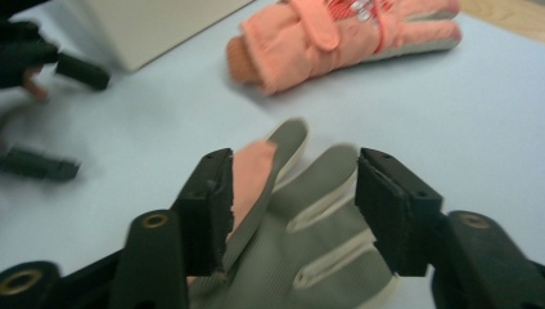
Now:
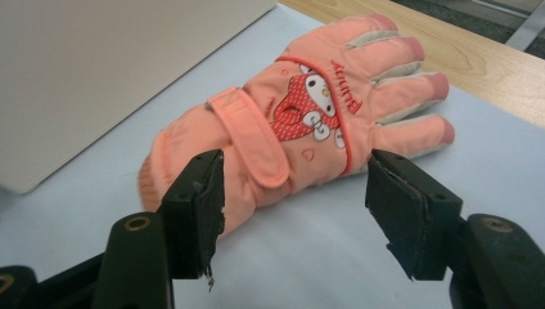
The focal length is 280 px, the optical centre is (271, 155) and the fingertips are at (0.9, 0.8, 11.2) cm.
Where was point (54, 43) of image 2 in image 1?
out of view
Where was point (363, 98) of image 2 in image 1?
[394, 1]
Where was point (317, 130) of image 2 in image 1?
[360, 14]
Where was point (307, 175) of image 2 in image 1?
[351, 46]
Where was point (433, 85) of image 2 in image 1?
[447, 0]
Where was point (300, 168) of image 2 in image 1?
[346, 40]
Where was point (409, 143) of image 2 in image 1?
[426, 33]
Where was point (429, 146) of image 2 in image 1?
[441, 37]
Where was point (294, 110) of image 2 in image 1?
[344, 2]
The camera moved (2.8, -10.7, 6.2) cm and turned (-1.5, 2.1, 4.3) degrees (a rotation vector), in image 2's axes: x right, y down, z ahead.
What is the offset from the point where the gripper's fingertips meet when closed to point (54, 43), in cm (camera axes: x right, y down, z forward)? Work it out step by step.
Same point in image 1: out of view, so can't triangulate
Estimated depth ≈ 17.1 cm
Right of the camera ≈ -13.4 cm
Down from the camera ≈ -6.9 cm
From the fingertips = (right, down, depth) − fingertips = (-13.4, -6.9, 17.1) − (0.9, 0.8, 11.2) = (-14.3, -7.7, 5.9) cm
Between the fingers? no
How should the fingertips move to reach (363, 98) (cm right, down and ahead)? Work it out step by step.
Same point in image 1: (394, 1)
Lens distortion: small
With the camera's turn undone = (394, 1) rotated by (1.5, -2.1, -4.3) degrees = (372, -15)
Shift in y = -15 − 98 = -113 px
Pixels from centre = -15 − 155 = -170 px
Depth = (focal length × move down − pixels from centre × move ahead) ÷ shift = (280 × (-10.7) − (-170) × 6.2) ÷ (-113) = (-2996 − (-1054)) ÷ (-113) = -1942 ÷ (-113) = 17.2 cm
Right of the camera = (x − centre x) × depth ÷ focal length = (363 − 271) × 17.2 ÷ 280 = 5.7 cm
Down from the camera = (y − centre y) × depth ÷ focal length = (98 − 155) × 17.2 ÷ 280 = -3.5 cm
From the fingertips = (right, down, depth) − fingertips = (5.7, -3.5, 17.2) − (0.9, 0.8, 11.2) = (4.8, -4.3, 6.0) cm
Between the fingers? no
